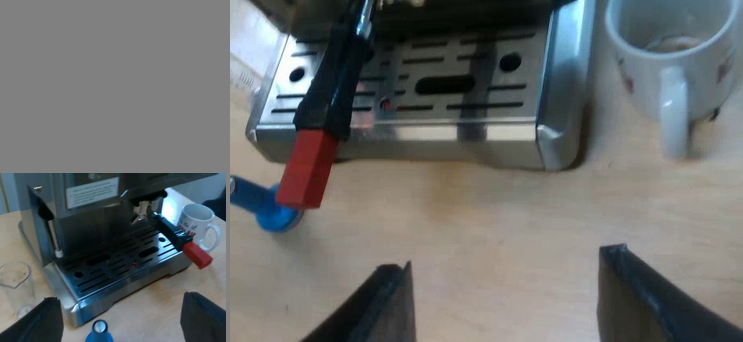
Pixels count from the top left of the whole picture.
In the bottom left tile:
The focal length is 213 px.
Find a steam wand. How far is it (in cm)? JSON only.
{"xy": [56, 243], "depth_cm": 39.9}
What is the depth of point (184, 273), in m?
0.524
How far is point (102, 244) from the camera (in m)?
0.490
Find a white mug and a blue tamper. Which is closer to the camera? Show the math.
White mug: at (196, 224), depth ≈ 53.1 cm
Blue tamper: at (99, 331), depth ≈ 32.6 cm
Depths: 32.6 < 53.1
Closer to the camera: blue tamper
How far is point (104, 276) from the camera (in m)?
0.423
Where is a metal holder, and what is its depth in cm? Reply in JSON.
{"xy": [143, 210], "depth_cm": 40.0}
